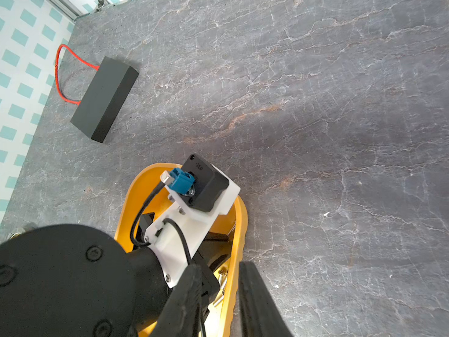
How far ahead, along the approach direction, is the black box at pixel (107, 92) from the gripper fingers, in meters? Estimated 0.38 m.
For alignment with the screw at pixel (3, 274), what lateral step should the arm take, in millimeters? It comes to 82 mm to the left.
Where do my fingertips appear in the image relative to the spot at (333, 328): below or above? The fingertips appear above the spot at (333, 328) in the image.
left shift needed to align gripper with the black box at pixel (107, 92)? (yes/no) yes
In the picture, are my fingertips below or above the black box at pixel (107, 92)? In the picture, the fingertips are below the black box at pixel (107, 92).
